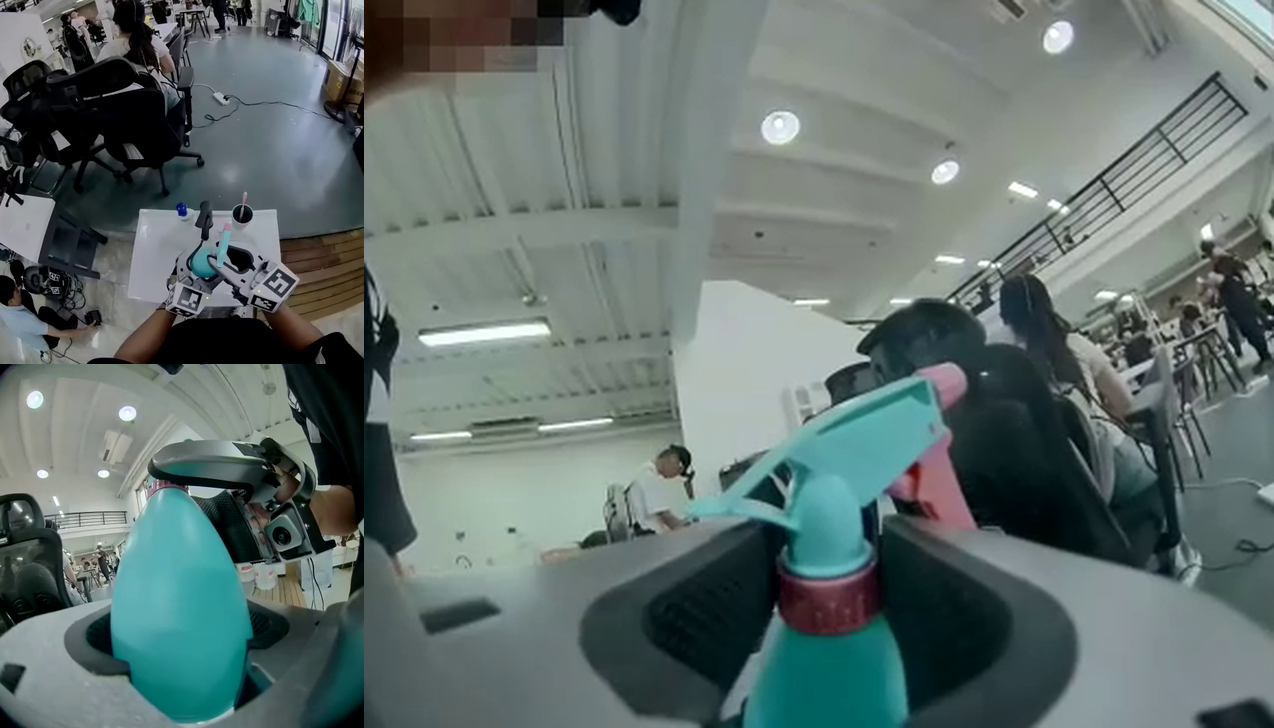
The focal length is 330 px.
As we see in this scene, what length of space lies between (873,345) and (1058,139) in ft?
20.560

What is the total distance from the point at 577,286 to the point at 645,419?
3699mm

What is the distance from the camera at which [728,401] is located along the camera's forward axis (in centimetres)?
351.4

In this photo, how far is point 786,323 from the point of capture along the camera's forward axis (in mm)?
4712

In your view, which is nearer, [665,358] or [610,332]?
[610,332]

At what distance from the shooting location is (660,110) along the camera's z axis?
132.4 centimetres

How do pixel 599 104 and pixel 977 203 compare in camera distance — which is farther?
pixel 977 203

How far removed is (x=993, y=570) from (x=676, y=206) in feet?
7.831

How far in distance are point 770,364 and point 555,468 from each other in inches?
164.82

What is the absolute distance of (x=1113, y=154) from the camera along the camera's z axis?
3.450 m

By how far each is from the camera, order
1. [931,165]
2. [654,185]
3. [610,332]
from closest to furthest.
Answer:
[654,185], [610,332], [931,165]

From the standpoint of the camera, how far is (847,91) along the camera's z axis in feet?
13.330

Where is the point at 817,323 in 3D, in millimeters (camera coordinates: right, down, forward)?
(-33, -627, 5074)

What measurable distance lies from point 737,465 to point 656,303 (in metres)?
1.683

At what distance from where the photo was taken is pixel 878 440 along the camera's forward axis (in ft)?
0.309

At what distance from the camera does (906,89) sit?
4.113m

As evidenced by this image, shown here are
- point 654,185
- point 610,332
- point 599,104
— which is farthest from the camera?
point 610,332

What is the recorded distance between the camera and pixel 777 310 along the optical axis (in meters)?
4.757

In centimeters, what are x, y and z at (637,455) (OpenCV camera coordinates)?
(-312.2, 157.3, 521.2)

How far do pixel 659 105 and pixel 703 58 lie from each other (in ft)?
1.242

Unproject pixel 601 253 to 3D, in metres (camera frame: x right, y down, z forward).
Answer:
(-1.604, -0.806, 2.127)

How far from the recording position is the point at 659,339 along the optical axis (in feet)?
11.640

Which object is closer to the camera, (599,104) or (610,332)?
(599,104)
